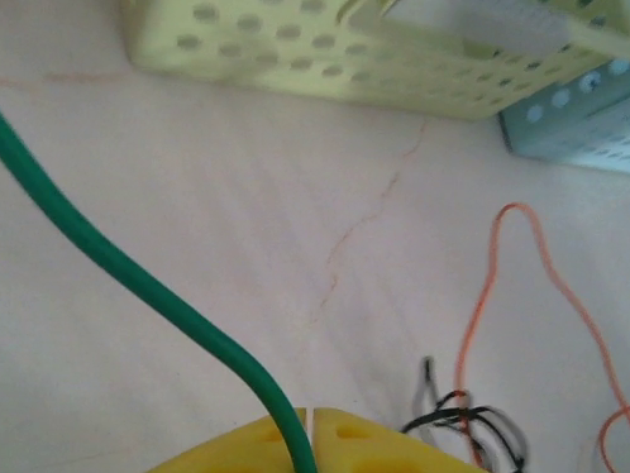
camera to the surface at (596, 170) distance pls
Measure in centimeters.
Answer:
34.0cm
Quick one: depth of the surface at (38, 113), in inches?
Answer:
6.0in
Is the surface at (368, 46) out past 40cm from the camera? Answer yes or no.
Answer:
no
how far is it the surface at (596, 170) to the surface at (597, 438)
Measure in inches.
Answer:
7.0in
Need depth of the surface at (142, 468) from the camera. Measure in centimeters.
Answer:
13.9cm
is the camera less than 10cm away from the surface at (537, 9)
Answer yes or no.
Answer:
no
